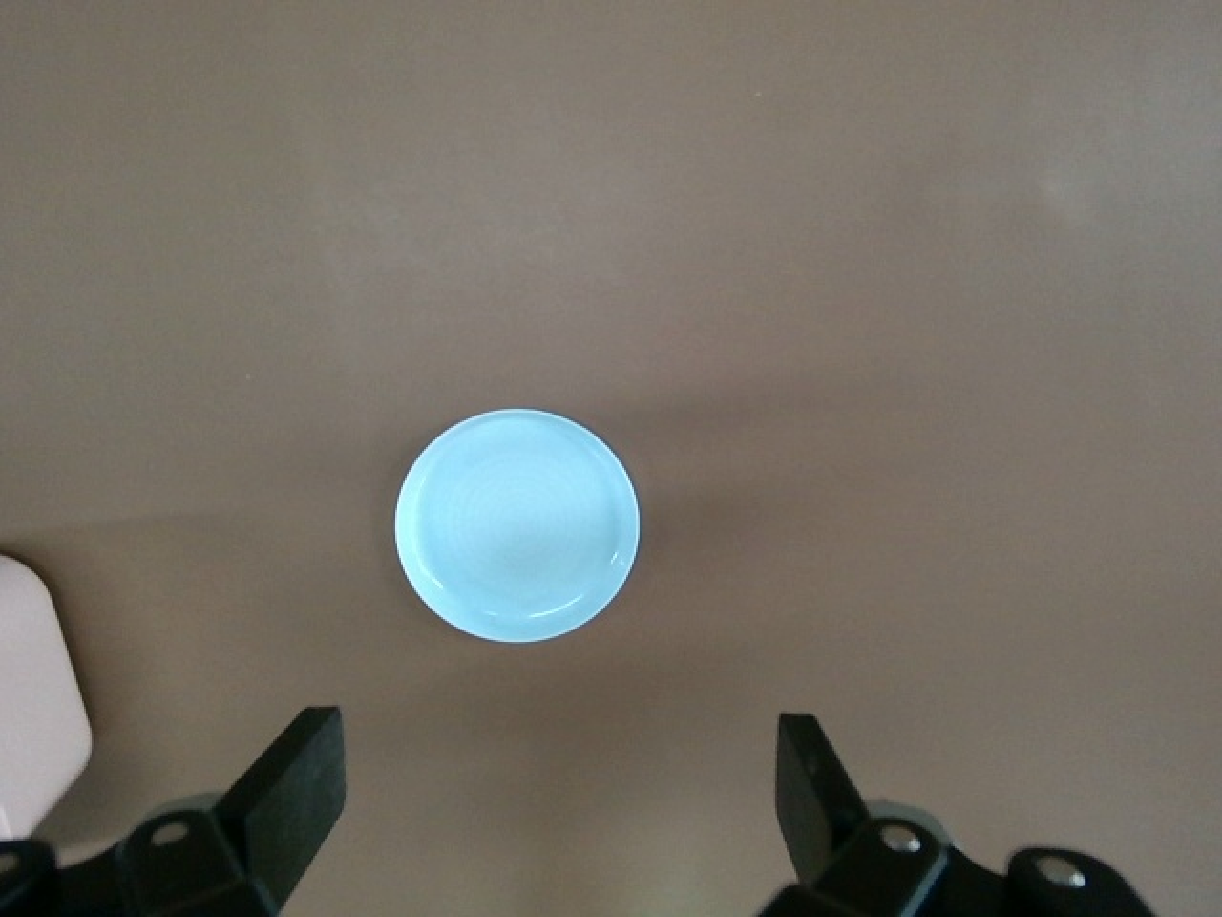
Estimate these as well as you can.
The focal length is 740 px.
Width-wise, the blue plate comes in at 184 millimetres.
The blue plate appears at a camera distance of 579 millimetres.
